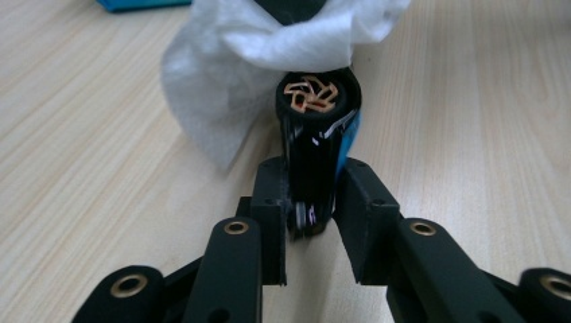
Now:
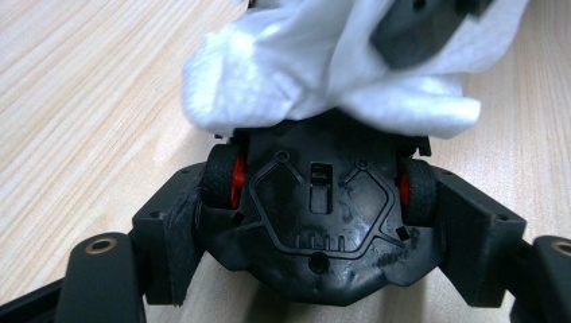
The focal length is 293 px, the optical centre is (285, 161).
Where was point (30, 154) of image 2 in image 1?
[47, 205]
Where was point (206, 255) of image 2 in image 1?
hidden
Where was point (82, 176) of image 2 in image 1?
[99, 226]
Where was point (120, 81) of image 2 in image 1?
[131, 133]
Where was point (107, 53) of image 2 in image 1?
[116, 106]
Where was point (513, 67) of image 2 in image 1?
[478, 119]
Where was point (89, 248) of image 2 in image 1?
on the gripper
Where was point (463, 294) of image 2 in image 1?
on the gripper
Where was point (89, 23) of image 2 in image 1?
[98, 77]
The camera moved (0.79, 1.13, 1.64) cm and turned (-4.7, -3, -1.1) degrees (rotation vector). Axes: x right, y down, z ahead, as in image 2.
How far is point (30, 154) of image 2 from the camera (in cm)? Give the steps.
Match in image 1: (47, 205)
Lens distortion: small
Corrected for the turn = (47, 205) rotated by (4.7, 3, 1.1) degrees = (73, 175)
Disparity in x = 73 - 30 = 43 px
Pixels from centre = 73 - 285 = -212 px
Depth = (focal length · move right - pixels from centre · move ahead) / disparity = (293 · 0.79 - (-212) · 1.64) / 43 = (231.47 - (-347.68)) / 43 = 579.15 / 43 = 13.5 cm
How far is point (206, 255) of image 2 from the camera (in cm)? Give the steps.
Match in image 1: hidden, so can't triangulate
Depth ≈ 10.7 cm
